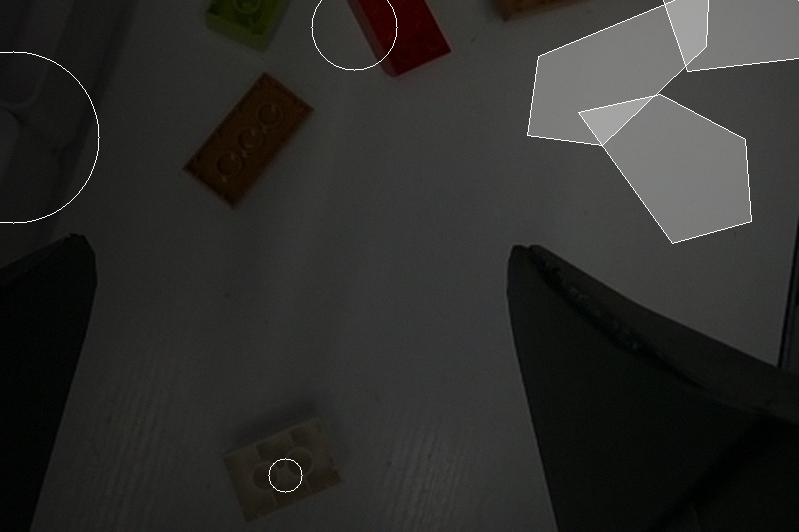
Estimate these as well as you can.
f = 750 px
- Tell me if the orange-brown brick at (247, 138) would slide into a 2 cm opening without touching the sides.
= No
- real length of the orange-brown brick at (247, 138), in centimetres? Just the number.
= 6.3
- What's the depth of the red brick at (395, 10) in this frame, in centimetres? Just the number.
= 37.9
